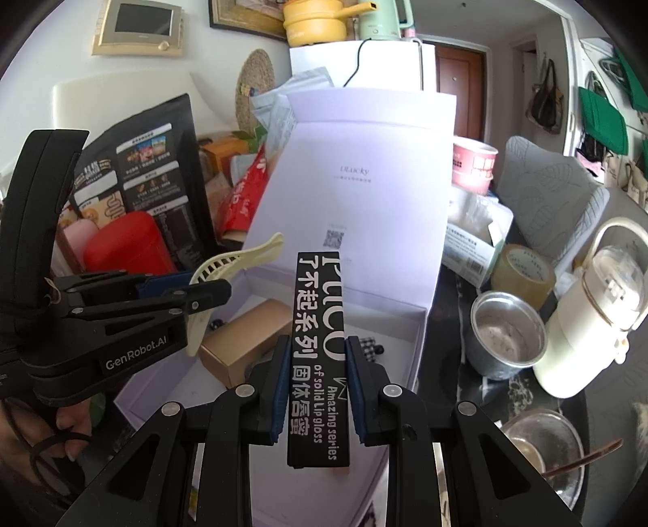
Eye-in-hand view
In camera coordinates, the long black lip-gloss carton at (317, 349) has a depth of 10.9 cm.
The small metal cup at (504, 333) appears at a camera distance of 23.0 cm.
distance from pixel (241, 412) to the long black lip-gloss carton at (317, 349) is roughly 4.8 cm
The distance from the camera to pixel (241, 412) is 6.8 cm.
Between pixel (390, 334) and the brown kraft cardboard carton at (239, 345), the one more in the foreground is the brown kraft cardboard carton at (239, 345).
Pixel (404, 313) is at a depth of 22.8 cm.
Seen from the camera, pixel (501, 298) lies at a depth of 22.2 cm.
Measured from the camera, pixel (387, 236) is 23.9 cm away.
